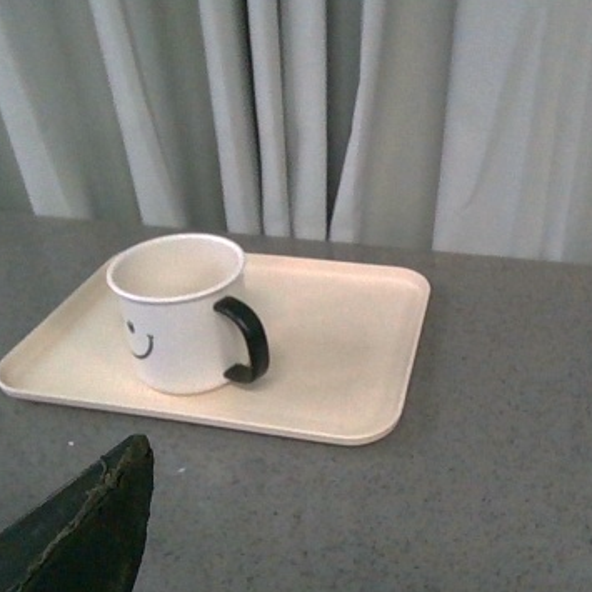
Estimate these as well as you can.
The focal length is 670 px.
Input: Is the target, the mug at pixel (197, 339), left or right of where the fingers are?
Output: Going by the photo, left.
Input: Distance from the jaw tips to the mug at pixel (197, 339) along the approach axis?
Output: Still 30.0 cm.
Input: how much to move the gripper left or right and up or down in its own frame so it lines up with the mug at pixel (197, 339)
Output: It's 12.8 cm left and 17.1 cm down.
